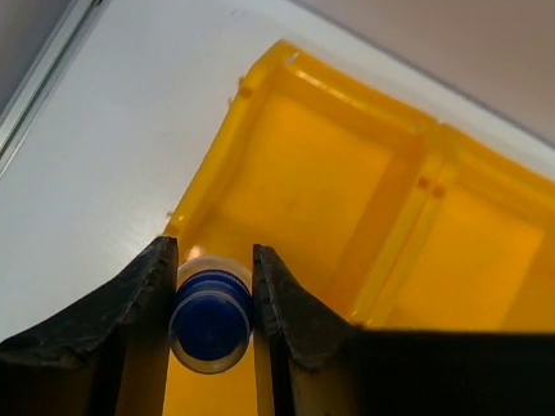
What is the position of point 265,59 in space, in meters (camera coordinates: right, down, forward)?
(-0.007, -0.087, 0.294)

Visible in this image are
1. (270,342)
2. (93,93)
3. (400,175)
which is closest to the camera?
(270,342)

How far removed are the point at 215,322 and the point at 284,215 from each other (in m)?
0.249

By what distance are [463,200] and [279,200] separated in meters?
0.129

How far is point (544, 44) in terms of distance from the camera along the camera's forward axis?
0.276 metres

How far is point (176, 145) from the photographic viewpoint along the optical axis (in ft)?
1.165

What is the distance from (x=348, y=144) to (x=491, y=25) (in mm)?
117

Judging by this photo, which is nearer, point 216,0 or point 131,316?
point 131,316

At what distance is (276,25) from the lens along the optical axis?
0.366 m

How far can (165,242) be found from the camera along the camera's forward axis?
0.140 m

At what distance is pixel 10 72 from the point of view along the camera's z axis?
0.360 meters

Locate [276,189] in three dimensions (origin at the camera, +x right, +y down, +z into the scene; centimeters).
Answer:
(-0.1, -1.3, 35.6)

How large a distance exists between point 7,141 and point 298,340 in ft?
1.151

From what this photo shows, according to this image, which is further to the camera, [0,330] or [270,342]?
[0,330]

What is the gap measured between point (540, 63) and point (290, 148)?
0.517 ft

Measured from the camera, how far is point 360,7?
1.089 feet

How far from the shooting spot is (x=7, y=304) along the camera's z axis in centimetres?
33.9

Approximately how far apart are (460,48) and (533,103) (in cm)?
6.3

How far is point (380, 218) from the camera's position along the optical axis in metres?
0.314

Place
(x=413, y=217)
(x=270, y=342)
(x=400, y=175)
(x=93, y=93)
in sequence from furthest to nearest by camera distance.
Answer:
1. (x=93, y=93)
2. (x=400, y=175)
3. (x=413, y=217)
4. (x=270, y=342)

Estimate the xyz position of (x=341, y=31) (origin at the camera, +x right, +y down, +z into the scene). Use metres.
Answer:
(0.046, -0.129, 0.370)

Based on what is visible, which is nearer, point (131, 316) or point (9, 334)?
point (131, 316)

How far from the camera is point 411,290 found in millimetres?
359
